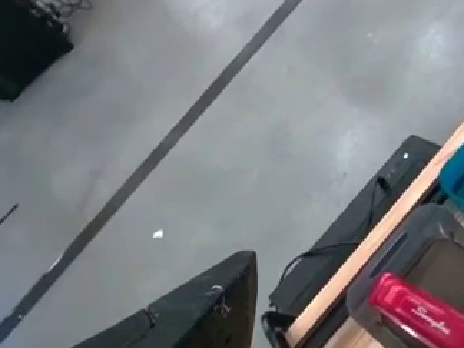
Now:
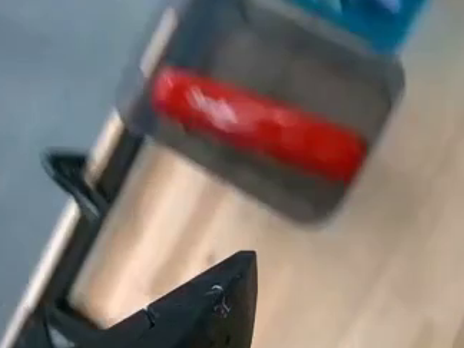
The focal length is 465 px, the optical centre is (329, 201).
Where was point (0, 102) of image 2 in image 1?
[172, 219]
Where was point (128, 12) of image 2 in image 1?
[295, 167]
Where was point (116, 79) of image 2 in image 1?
[271, 220]
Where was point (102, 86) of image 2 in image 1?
[257, 223]
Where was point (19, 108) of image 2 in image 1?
[185, 227]
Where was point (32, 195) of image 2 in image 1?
hidden
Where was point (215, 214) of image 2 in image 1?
out of view
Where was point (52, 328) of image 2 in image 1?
out of view
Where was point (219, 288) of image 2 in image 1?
on the gripper
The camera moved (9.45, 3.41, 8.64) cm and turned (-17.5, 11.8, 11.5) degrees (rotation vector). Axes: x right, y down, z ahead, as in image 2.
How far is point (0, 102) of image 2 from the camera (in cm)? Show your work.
In image 1: (172, 219)
Lens distortion: too large to triangulate
Depth by eye ≈ 149.6 cm
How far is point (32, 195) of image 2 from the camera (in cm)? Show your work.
In image 1: hidden, so can't triangulate
Depth by eye ≈ 147.5 cm
